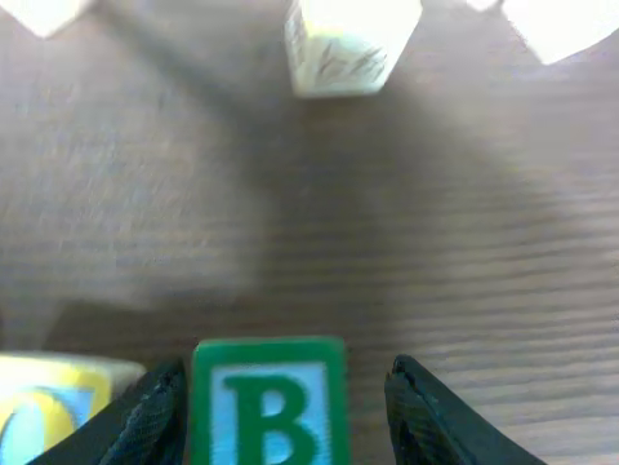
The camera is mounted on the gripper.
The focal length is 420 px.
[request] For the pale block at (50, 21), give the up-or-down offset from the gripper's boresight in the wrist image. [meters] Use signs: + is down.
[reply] -0.075
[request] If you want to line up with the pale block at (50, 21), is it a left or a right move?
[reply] left
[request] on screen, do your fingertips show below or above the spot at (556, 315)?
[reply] below
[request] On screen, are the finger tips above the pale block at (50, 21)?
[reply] no
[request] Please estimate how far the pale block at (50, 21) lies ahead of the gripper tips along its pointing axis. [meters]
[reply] 0.078
